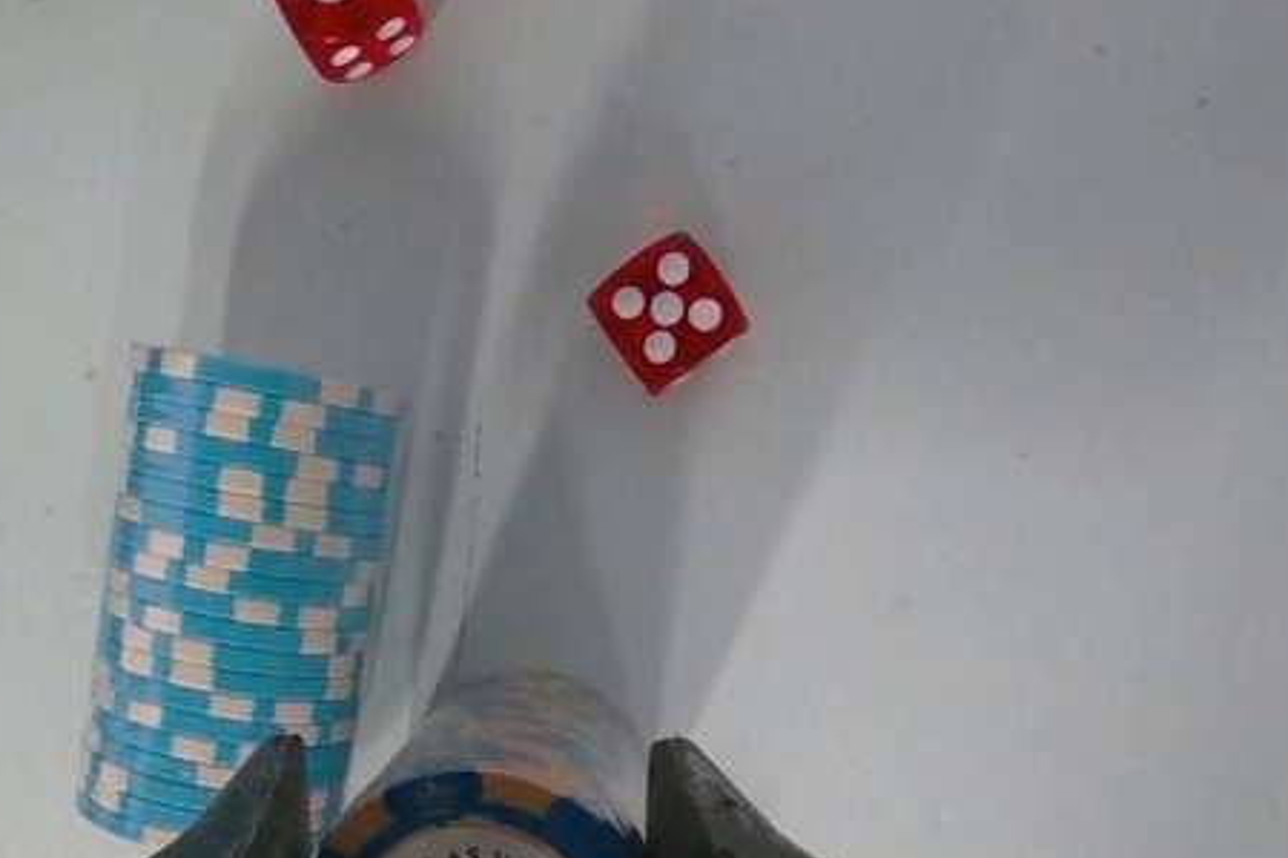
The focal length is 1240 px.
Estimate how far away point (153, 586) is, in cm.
16.5
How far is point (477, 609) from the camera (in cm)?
19.9
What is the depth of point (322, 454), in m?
0.164
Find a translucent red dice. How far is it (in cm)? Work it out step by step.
Location: (664, 305)
Edges: (614, 348), (720, 273)
Apparent size = sqrt((720 - 614)^2 + (348 - 273)^2) = 130 px
Real size: about 1.8 cm
Distance from the camera = focal length * real size / apparent size = 1240 * 1.8 / 130 = 17.2 cm
